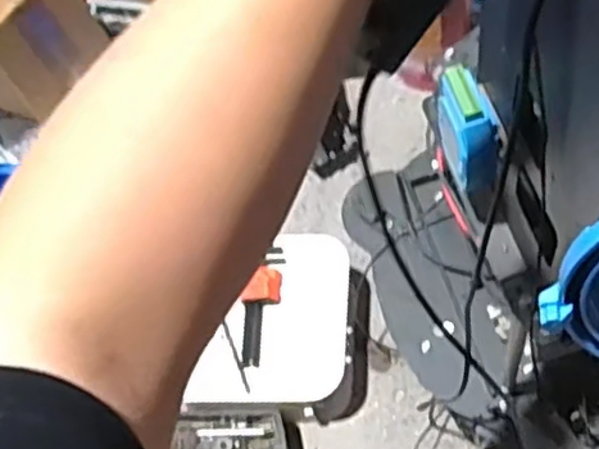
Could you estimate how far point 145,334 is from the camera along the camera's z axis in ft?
0.946

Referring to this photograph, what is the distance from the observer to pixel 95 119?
293 millimetres

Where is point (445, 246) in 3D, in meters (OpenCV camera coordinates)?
(0.198, 0.031, 1.029)

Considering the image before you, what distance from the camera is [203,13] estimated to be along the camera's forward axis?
306mm

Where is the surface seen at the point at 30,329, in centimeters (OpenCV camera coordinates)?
(-8.6, 3.4, 26.8)

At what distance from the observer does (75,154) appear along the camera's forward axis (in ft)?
0.951

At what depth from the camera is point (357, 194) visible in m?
1.060

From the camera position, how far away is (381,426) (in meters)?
1.080

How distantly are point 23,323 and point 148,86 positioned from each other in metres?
0.093

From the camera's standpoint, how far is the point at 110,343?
0.916 feet

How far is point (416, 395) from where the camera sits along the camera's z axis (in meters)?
1.084

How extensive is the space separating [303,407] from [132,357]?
2.585 feet

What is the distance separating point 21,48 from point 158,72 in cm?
79.3

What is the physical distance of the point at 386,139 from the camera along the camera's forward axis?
135.4 cm

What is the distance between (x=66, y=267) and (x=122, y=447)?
63 mm

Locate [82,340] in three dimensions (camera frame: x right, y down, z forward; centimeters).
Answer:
(-7.0, 3.9, 27.3)
